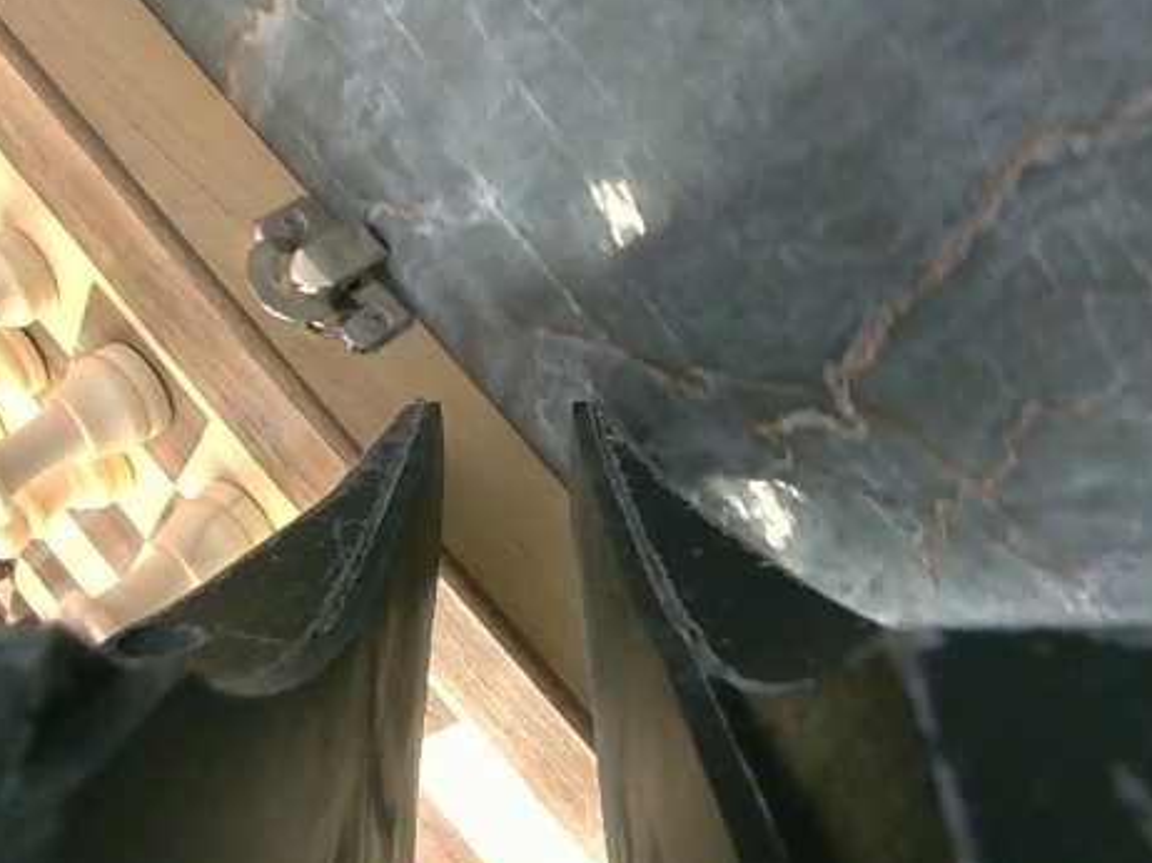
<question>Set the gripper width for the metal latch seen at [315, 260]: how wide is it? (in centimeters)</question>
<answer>I'd put it at 1.8 cm.</answer>
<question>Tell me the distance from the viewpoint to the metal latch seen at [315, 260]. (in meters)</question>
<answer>It's roughly 0.154 m from the lens.</answer>
